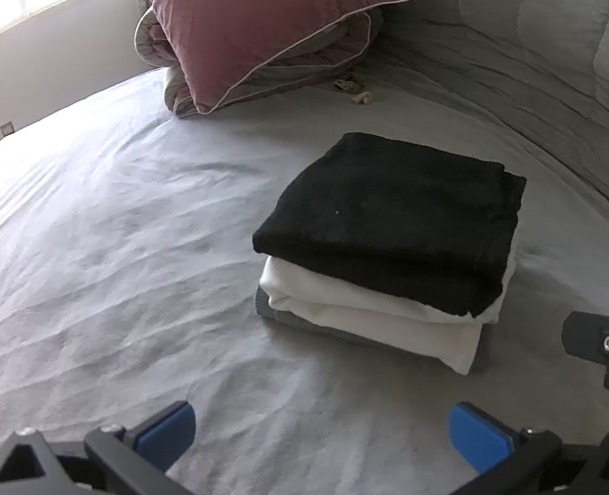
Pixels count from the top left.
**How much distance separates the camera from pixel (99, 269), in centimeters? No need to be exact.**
Roughly 43 cm from the viewpoint.

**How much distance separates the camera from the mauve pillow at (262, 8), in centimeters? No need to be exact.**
Roughly 54 cm from the viewpoint.

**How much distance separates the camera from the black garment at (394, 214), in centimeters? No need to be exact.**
Roughly 26 cm from the viewpoint.

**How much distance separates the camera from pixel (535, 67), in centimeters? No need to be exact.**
Roughly 48 cm from the viewpoint.

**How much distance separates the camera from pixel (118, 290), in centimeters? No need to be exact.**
Roughly 39 cm from the viewpoint.

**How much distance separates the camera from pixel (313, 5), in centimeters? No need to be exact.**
Roughly 53 cm from the viewpoint.

